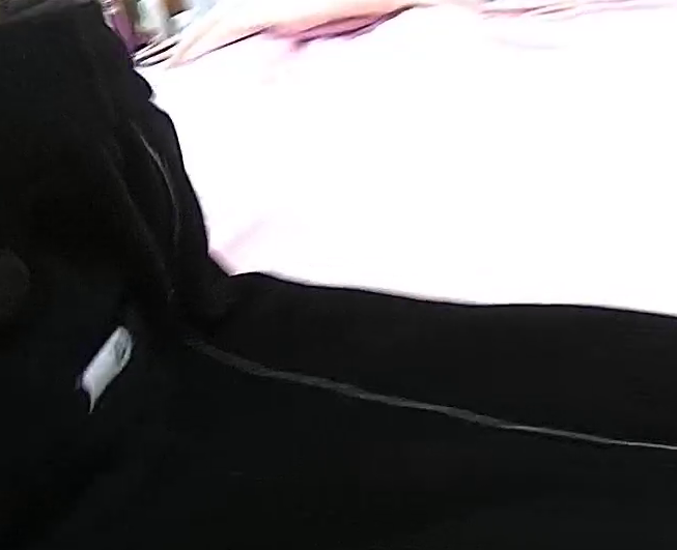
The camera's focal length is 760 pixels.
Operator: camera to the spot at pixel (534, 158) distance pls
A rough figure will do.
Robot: Around 20 inches.
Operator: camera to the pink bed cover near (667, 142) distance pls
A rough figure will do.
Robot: Around 19 inches.
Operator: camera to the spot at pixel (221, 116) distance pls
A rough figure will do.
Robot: Around 30 inches.
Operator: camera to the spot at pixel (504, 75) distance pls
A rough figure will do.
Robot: Around 26 inches.
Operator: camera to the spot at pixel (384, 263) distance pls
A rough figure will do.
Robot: Around 17 inches.
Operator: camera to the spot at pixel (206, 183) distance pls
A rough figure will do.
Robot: Around 24 inches.
